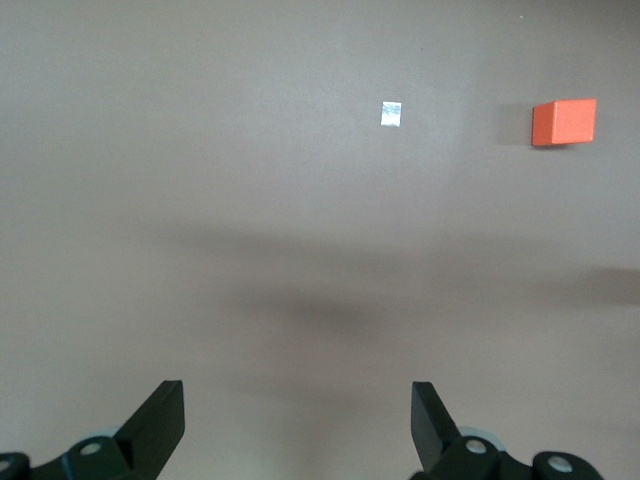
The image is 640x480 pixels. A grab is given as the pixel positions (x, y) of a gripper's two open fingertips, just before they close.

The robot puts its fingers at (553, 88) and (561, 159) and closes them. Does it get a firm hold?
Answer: Yes

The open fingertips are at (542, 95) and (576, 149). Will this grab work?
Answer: Yes

